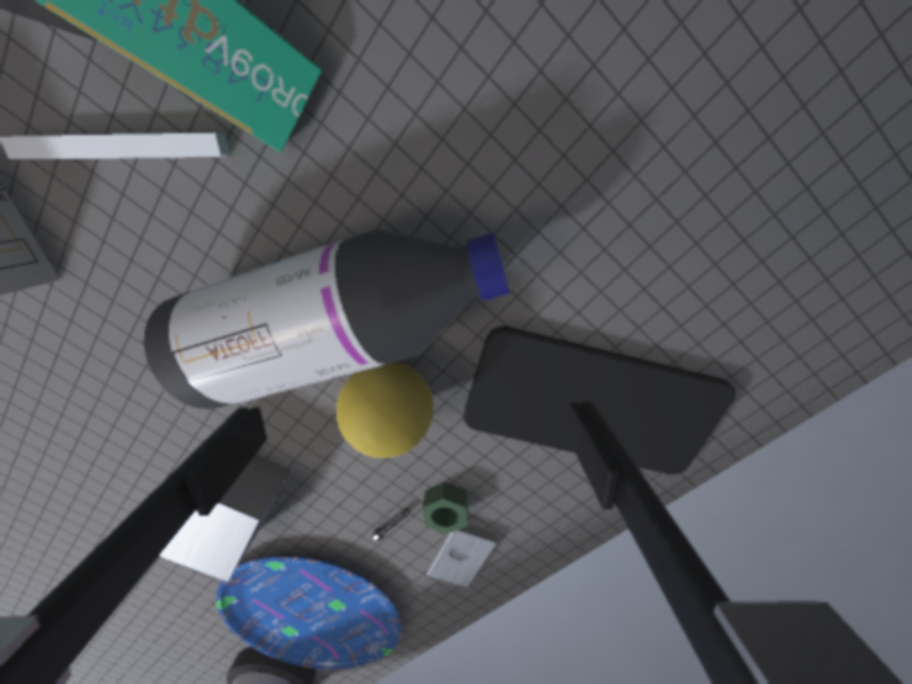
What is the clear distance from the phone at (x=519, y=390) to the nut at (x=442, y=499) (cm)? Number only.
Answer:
5.8
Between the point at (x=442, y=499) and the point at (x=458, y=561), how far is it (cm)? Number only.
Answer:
7.9
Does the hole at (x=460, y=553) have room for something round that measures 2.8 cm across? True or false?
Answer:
False
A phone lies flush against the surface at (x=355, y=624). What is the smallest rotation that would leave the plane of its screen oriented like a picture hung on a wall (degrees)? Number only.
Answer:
90
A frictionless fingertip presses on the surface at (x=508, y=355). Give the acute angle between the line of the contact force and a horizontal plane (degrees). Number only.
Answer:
90
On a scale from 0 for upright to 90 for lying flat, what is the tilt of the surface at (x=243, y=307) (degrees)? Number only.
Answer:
51
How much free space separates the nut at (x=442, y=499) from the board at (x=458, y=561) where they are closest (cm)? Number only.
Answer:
0.6
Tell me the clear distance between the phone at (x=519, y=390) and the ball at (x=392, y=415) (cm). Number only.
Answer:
2.5
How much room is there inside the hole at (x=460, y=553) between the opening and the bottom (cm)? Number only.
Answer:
0.3
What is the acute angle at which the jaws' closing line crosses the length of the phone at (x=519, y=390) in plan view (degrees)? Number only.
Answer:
14
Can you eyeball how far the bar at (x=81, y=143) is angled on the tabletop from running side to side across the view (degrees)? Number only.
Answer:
1
